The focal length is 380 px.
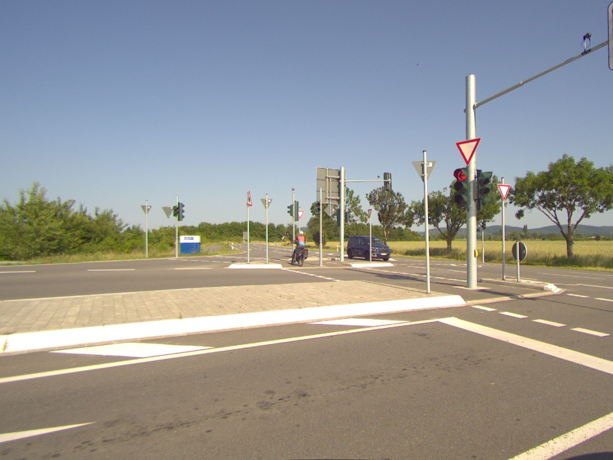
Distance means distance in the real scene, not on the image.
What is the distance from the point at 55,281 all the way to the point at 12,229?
22.7 metres

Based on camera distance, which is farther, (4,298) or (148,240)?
(148,240)

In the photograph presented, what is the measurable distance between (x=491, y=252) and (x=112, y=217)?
43.7 meters

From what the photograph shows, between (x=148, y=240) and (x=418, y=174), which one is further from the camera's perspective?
(x=148, y=240)

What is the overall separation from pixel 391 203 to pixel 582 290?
49403mm

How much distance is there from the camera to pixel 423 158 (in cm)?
875

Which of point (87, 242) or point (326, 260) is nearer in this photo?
point (326, 260)

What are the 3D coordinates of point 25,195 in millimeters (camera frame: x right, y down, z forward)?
(-20259, -2381, 28830)

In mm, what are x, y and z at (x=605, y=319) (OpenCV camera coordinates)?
(5466, 1561, 6508)

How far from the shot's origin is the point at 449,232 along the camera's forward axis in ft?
149

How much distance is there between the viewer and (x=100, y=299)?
709 centimetres

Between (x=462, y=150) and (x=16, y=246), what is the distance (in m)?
30.2

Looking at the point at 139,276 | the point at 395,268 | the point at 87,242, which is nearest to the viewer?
the point at 139,276

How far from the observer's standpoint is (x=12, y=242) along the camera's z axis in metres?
27.4

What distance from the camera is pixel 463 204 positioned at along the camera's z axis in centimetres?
1071

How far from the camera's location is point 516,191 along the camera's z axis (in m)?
33.1

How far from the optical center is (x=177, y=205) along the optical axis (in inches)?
1000

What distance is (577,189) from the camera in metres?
30.0

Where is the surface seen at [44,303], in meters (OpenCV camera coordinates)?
(-4.46, 1.21, 6.79)

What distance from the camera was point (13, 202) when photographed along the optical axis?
94.0 ft

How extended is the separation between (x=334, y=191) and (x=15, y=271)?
17.5m

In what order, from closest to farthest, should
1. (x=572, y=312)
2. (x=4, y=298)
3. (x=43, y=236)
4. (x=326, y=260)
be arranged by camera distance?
(x=572, y=312) < (x=4, y=298) < (x=326, y=260) < (x=43, y=236)

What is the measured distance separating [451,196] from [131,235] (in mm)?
39113
